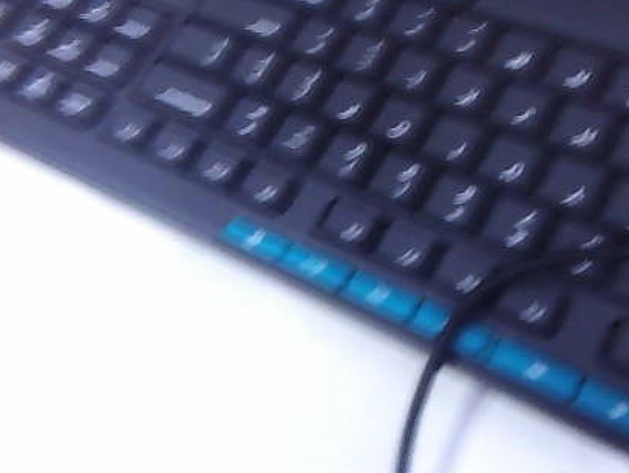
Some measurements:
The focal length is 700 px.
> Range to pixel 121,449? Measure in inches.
It's 8.8 in away.
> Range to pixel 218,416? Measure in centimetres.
22.0 cm or so.
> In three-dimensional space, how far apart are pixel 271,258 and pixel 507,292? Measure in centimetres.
Somewhere around 7.2 cm.
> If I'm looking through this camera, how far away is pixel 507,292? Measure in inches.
7.7 in, roughly.
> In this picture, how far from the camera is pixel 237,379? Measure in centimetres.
Maybe 22.4 cm.
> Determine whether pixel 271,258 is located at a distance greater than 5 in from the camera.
Yes.
